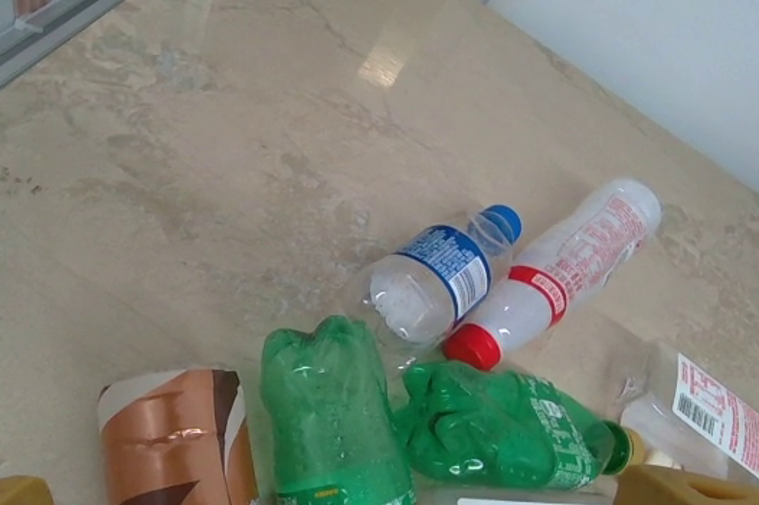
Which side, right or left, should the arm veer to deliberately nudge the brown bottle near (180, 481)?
left
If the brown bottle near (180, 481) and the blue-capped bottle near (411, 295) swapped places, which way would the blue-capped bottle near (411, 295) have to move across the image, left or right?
left
